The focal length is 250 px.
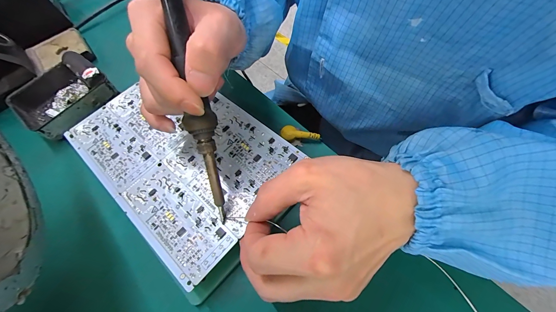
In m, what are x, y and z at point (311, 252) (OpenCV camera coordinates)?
(0.017, 0.048, 0.123)

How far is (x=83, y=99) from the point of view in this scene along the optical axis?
0.274 m

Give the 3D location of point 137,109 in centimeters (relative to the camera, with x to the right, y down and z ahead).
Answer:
(-14.6, -4.8, 26.1)

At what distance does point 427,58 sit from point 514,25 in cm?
5.6

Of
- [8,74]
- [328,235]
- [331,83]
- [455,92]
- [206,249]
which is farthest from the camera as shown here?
[8,74]

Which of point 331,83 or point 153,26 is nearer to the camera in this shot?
point 153,26

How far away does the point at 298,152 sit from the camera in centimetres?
22.0

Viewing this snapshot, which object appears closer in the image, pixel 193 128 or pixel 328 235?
pixel 328 235

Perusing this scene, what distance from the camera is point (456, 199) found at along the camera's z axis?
5.39 inches

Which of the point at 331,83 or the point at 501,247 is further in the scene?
the point at 331,83

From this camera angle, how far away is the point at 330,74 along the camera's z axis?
0.827ft

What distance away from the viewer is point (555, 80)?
14.6cm

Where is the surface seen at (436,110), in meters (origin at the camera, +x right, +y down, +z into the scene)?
(0.149, -0.043, 0.235)

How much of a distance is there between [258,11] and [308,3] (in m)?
0.043

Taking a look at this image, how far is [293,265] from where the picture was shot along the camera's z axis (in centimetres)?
12.9

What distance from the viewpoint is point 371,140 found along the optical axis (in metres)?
0.304

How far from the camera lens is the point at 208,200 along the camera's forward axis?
0.206 m

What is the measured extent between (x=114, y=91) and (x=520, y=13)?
36.9cm

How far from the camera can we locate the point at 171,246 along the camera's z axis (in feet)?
0.623

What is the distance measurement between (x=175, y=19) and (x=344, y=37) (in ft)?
0.455

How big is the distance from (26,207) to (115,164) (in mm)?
65

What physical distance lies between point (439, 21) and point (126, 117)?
286mm

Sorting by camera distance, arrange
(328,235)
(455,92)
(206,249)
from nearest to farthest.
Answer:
(328,235), (206,249), (455,92)
